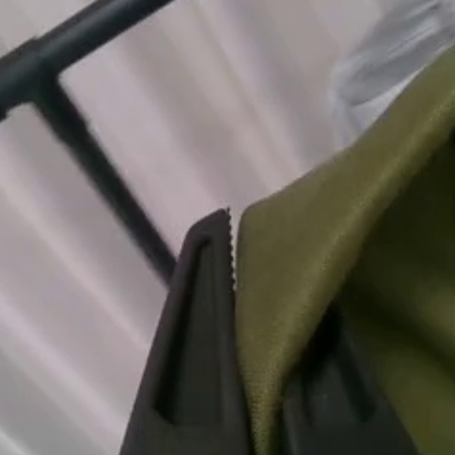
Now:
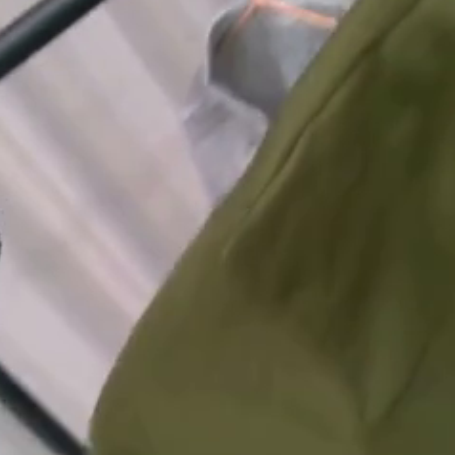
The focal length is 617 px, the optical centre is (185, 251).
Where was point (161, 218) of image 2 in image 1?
[333, 115]
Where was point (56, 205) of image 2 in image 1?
[228, 84]
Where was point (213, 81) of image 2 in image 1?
out of view
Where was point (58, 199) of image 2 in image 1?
[231, 78]
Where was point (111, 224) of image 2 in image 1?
[280, 113]
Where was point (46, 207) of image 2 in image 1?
[218, 84]
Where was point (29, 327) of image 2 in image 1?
[180, 202]
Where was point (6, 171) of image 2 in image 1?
[185, 41]
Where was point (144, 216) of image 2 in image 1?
[315, 110]
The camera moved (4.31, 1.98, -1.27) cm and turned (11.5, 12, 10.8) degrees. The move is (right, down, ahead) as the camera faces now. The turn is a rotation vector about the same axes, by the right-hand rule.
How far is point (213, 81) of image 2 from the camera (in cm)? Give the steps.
Match in image 1: out of view, so can't triangulate
Depth by eye ≈ 49.6 cm
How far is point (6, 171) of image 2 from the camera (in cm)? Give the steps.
Match in image 1: (185, 41)
Lens distortion: small
With the camera's turn undone = (185, 41) rotated by (-11.5, -12, -10.8) degrees = (30, 184)
Disparity in x = 30 - 6 = 24 px
Pixels from centre = 30 - 185 = -155 px
Depth = (focal length · move right - pixels from centre · move ahead) / disparity = (617 · 4.31 - (-155) · (-1.27)) / 24 = (2659.27 - 196.85) / 24 = 2462.42 / 24 = 102.6 cm
